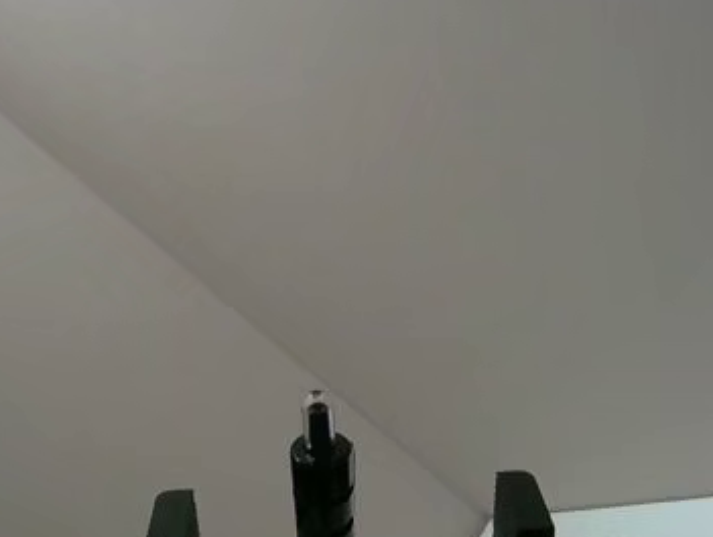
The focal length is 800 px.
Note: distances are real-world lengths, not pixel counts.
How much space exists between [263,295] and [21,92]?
29.3 cm

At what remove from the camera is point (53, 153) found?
0.80 meters

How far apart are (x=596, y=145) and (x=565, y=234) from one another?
0.08 m

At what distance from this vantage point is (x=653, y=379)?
53.5 cm

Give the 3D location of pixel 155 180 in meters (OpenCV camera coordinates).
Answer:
(-0.179, -0.078, 0.706)

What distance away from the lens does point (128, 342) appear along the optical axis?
0.78 m

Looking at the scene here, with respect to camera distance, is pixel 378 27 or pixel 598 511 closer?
pixel 378 27

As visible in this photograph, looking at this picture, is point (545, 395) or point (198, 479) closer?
point (545, 395)

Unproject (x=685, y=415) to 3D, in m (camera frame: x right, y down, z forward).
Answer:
(0.221, 0.099, 0.545)

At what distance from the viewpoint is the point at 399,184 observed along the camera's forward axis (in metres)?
0.52

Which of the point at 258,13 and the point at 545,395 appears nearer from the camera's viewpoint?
the point at 258,13

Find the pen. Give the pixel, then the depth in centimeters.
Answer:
(321, 519), 15.1 centimeters

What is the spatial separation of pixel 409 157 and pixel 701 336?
0.20m

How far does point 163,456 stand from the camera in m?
0.76

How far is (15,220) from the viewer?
2.500 feet

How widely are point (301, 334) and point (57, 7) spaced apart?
1.197ft

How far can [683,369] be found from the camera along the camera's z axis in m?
0.51

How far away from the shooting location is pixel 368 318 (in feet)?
2.25
